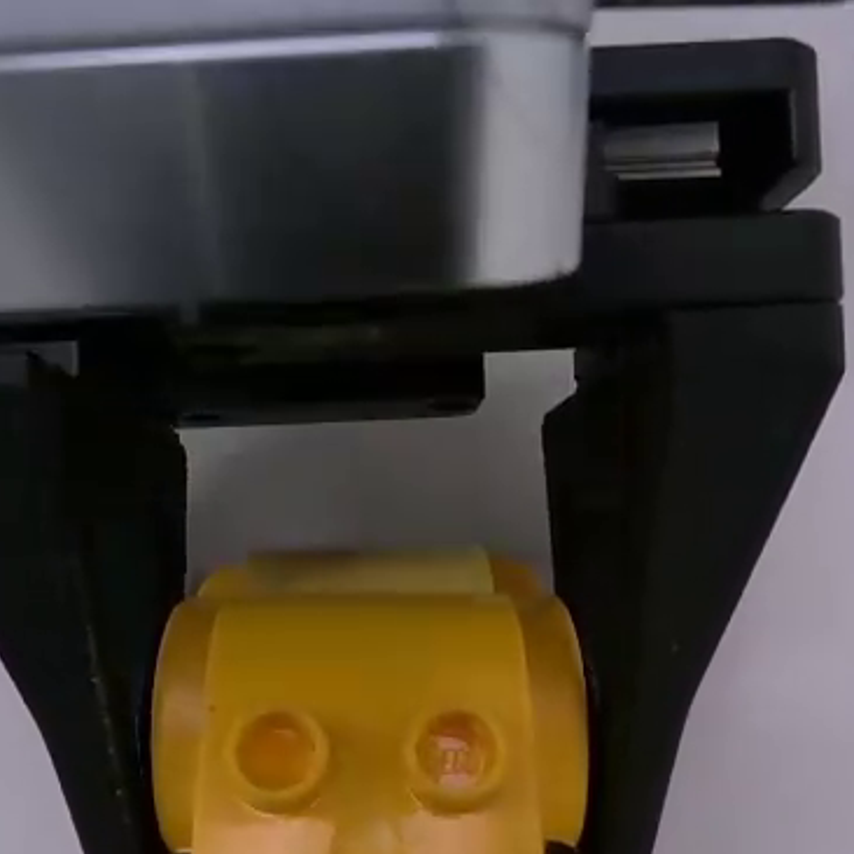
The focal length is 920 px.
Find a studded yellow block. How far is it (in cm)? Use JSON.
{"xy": [372, 724], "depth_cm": 8.9}
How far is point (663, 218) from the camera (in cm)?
8.7
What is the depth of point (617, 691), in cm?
10.7
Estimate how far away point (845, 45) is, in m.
0.225
